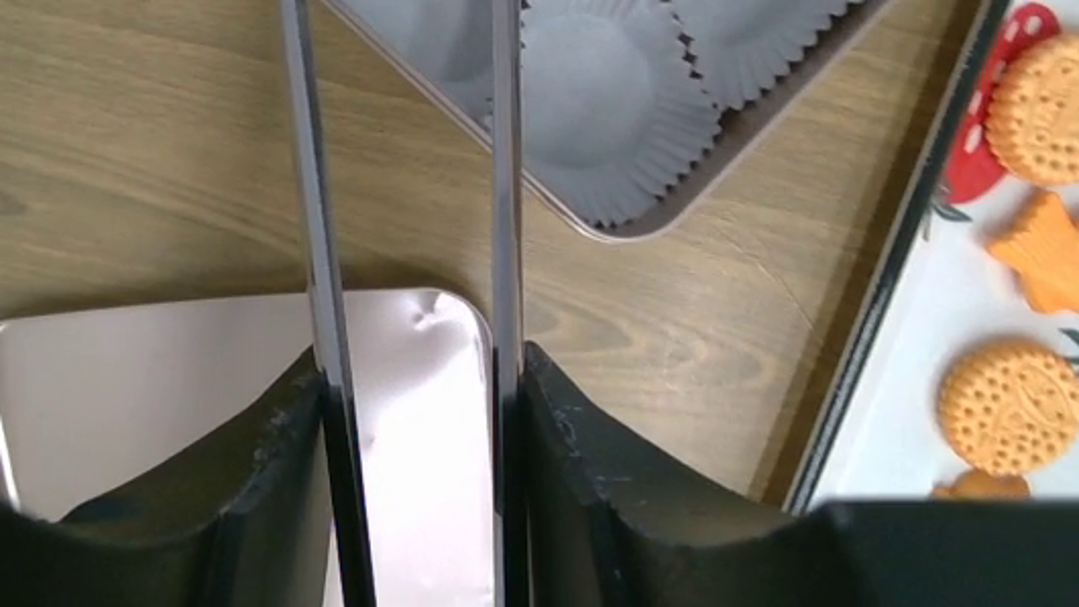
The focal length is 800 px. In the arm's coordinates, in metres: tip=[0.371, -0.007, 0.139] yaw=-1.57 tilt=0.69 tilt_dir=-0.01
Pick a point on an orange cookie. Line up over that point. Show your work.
Orange cookie: pixel (1008, 402)
Going straight down, the gripper lands at: (427, 245)
Offset right in the picture: about 0.203 m
Offset up in the picture: about -0.055 m
Picture right, in the arm's axes = (cos(yaw), sin(yaw)) = (cos(-1.57), sin(-1.57)) = (0.001, -1.000)
Picture up, in the arm's axes = (-sin(yaw), cos(yaw)) = (1.000, 0.001)
Move = offset right * picture right + offset up * picture up = 0.203 * (0.001, -1.000) + (-0.055) * (1.000, 0.001) = (-0.055, -0.203) m
Target = tip + move = (0.371, -0.007) + (-0.055, -0.203) = (0.316, -0.210) m
Length of the move = sqrt((-0.055)^2 + (-0.203)^2) = 0.210 m
Lined up before the move (within 0.02 m)? 0.210 >= 0.02, so no
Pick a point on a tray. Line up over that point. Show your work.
Tray: pixel (941, 296)
Going straight down, the gripper lands at: (427, 245)
Offset right in the picture: about 0.180 m
Offset up in the picture: about -0.018 m
Picture right, in the arm's axes = (cos(yaw), sin(yaw)) = (cos(-1.57), sin(-1.57)) = (0.001, -1.000)
Picture up, in the arm's axes = (-sin(yaw), cos(yaw)) = (1.000, 0.001)
Move = offset right * picture right + offset up * picture up = 0.180 * (0.001, -1.000) + (-0.018) * (1.000, 0.001) = (-0.018, -0.180) m
Target = tip + move = (0.371, -0.007) + (-0.018, -0.180) = (0.353, -0.187) m
Length of the move = sqrt((-0.018)^2 + (-0.180)^2) = 0.181 m
Lined up before the move (within 0.02 m)? 0.181 >= 0.02, so no
